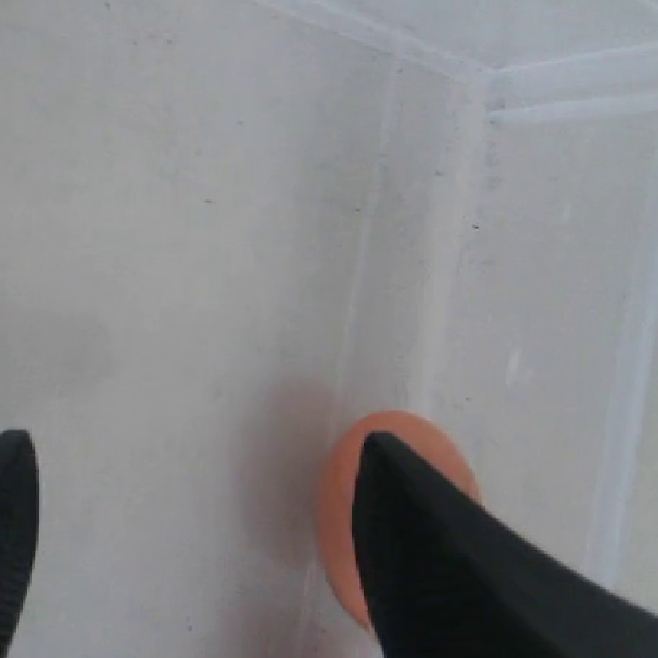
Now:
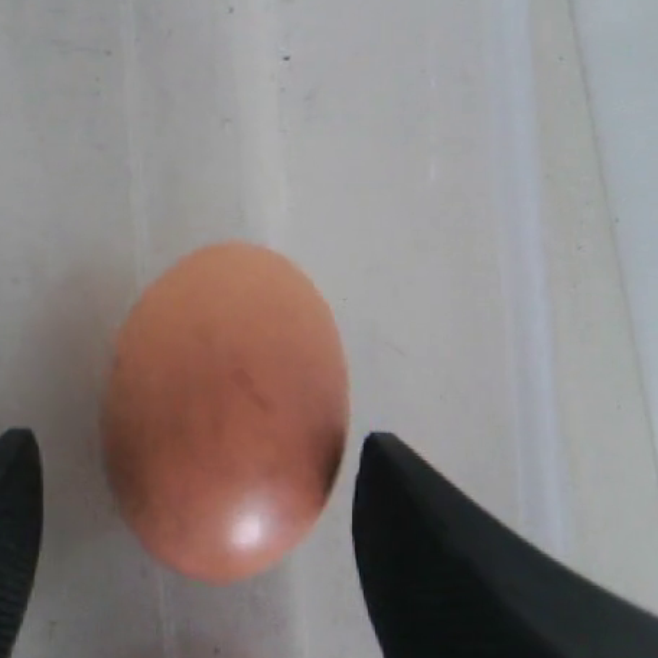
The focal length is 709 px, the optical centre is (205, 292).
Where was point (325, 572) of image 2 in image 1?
hidden
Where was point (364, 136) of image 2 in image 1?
[509, 279]
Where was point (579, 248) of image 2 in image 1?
[656, 389]
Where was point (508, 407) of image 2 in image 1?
[568, 506]
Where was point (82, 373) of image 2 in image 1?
[285, 424]
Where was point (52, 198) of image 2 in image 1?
[293, 302]
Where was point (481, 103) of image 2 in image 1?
[606, 262]
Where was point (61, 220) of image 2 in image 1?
[295, 317]
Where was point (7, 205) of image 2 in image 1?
[266, 304]
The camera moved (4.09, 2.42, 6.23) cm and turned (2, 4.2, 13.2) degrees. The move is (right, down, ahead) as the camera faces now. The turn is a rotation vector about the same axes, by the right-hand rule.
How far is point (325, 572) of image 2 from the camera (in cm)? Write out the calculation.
Match in image 1: hidden, so can't triangulate
Depth by eye ≈ 16.9 cm
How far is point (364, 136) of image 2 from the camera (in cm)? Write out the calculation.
Match in image 1: (509, 279)
Lens distortion: small
Without the rotation = (509, 279) rotated by (-2, -4.2, -13.2) degrees = (441, 242)
Disparity in y = 242 − 136 = 106 px
Pixels from centre = 242 − 292 = -50 px
Depth = (focal length × move down − pixels from centre × move ahead) ÷ disparity = (709 × 2.42 − (-50) × 6.23) ÷ 106 = (1715.78 − (-311.5)) ÷ 106 = 2027.28 ÷ 106 = 19.1 cm
